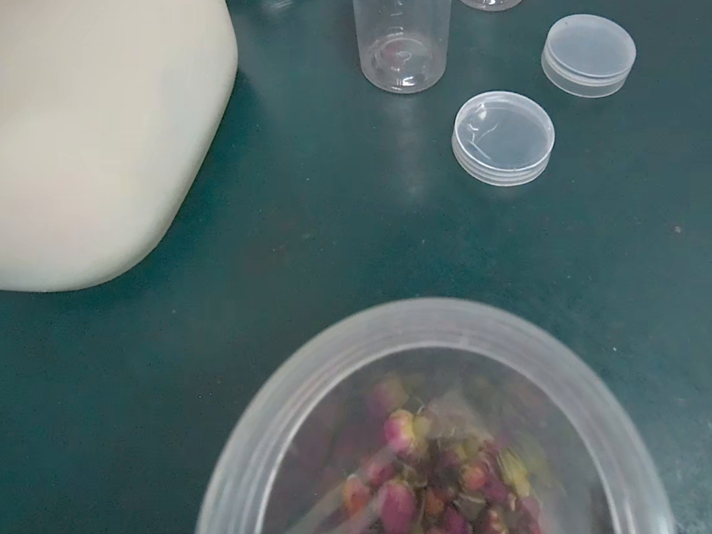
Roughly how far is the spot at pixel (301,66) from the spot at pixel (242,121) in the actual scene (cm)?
5.2 centimeters
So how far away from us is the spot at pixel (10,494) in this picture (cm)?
19.4 centimeters
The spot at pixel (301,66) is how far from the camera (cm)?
27.9 centimeters
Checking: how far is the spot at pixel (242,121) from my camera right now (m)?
0.264 meters
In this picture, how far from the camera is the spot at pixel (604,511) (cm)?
6.8 centimeters
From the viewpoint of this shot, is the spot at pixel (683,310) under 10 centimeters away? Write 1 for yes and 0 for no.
0
